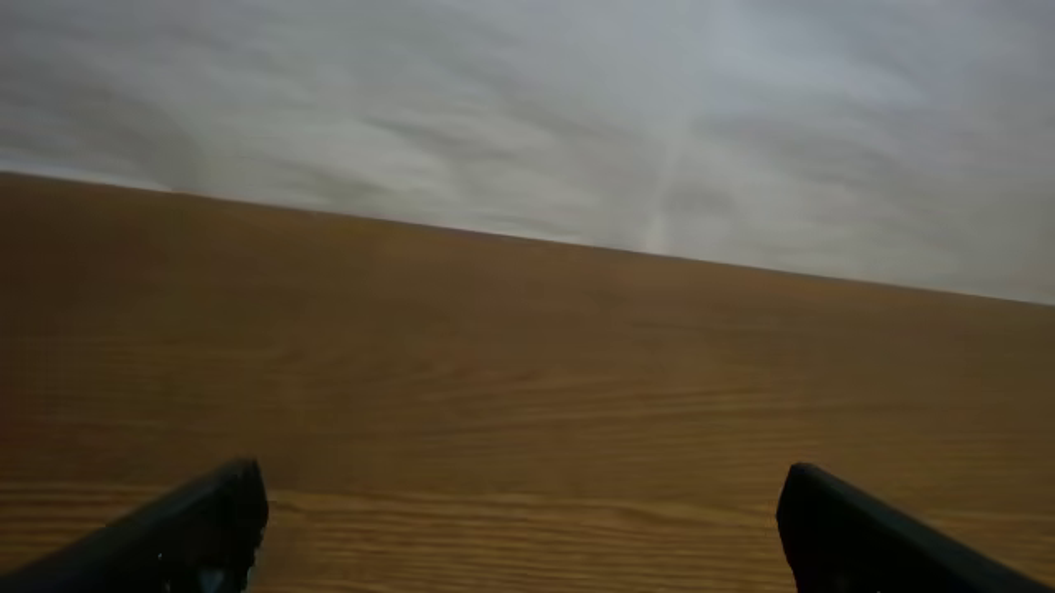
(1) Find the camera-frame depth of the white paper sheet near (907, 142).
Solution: About 0.634 meters.
